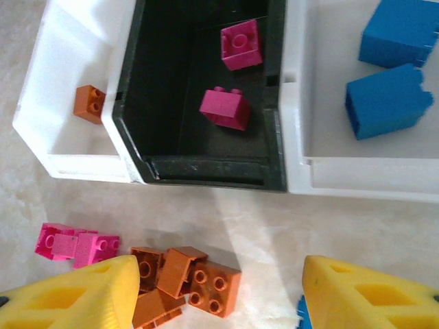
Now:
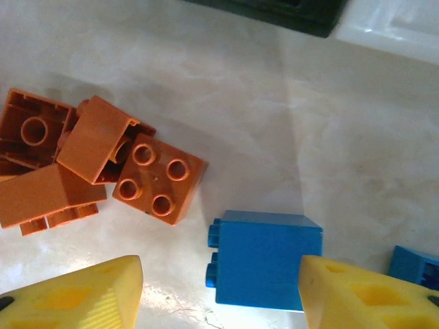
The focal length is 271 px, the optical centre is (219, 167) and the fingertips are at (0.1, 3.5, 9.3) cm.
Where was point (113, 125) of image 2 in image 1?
[183, 262]
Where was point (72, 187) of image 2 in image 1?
[166, 301]
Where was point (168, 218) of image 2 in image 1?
[220, 314]
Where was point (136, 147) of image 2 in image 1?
[196, 272]
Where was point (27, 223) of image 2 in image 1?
[146, 325]
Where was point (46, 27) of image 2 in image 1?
[142, 204]
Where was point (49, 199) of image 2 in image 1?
[155, 310]
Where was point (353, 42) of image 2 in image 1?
[300, 194]
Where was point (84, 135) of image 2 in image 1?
[168, 270]
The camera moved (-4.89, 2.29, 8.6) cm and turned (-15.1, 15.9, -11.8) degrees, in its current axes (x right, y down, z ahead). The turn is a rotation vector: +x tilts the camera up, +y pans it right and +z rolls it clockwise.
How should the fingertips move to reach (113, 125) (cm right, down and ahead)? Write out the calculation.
In image 1: (183, 262)
Lens distortion: small
With the camera's turn undone = (183, 262) rotated by (15.1, -15.9, 11.8) degrees = (93, 174)
Shift in y = 174 - 125 = 49 px
Pixels from centre = 174 - 167 = 7 px
Depth = (focal length * move down - pixels from centre * move ahead) / shift = (271 * 2.29 - 7 * 8.6) / 49 = (620.59 - 60.2) / 49 = 560.39 / 49 = 11.4 cm
Right of the camera = (x - centre x) * depth / focal length = (113 - 219) * 11.4 / 271 = -4.5 cm
Down from the camera = (y - centre y) * depth / focal length = (125 - 167) * 11.4 / 271 = -1.8 cm
Offset = (right, down, depth) - fingertips = (-4.5, -1.8, 11.4) - (0.1, 3.5, 9.3) = (-4.6, -5.3, 2.1) cm
Would closing now pinch that exact spot? no
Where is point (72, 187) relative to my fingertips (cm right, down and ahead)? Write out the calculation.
In image 1: (166, 301)
Lens distortion: small
With the camera's turn undone = (166, 301) rotated by (15.1, -15.9, 11.8) degrees = (69, 209)
Shift in y = 209 - 187 = 22 px
Pixels from centre = 209 - 167 = 42 px
Depth = (focal length * move down - pixels from centre * move ahead) / shift = (271 * 2.29 - 42 * 8.6) / 22 = (620.59 - 361.2) / 22 = 259.39 / 22 = 11.8 cm
Right of the camera = (x - centre x) * depth / focal length = (72 - 219) * 11.8 / 271 = -6.4 cm
Down from the camera = (y - centre y) * depth / focal length = (187 - 167) * 11.8 / 271 = 0.9 cm
Offset = (right, down, depth) - fingertips = (-6.4, 0.9, 11.8) - (0.1, 3.5, 9.3) = (-6.5, -2.6, 2.5) cm
Would closing now pinch that exact spot? no
